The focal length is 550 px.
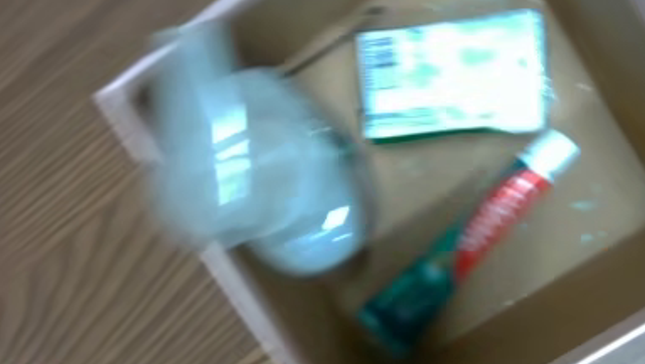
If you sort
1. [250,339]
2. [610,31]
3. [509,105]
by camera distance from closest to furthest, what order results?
[610,31] < [509,105] < [250,339]

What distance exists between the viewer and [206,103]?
143 mm

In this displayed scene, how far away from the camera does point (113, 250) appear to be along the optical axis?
13.33 inches

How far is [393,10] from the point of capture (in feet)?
0.973

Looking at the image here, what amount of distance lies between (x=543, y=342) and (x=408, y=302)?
0.083 m

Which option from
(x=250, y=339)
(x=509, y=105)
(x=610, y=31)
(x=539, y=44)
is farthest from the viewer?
(x=250, y=339)

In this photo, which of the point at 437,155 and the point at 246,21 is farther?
the point at 437,155

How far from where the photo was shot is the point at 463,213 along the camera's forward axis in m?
0.293

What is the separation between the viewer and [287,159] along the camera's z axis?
0.180 meters

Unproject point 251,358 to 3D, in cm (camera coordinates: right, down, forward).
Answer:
(-4.1, 10.5, 32.5)

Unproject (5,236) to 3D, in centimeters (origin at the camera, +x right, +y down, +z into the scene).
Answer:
(-18.8, 3.4, 35.2)

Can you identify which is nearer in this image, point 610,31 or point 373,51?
point 610,31

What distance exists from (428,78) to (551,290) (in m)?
0.132

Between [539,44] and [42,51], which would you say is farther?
[42,51]

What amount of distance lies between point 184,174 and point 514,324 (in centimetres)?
19.6

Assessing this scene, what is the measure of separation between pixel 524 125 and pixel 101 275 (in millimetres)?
257

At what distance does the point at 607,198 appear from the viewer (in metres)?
0.278

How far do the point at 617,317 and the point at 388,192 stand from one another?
138 mm

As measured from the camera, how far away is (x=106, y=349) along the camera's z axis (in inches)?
13.51

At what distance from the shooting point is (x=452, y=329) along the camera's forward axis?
11.75 inches

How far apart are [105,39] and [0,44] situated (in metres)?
0.063

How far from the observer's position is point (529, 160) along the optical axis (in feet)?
0.899

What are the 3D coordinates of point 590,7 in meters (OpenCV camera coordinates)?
(0.118, -0.077, 0.235)
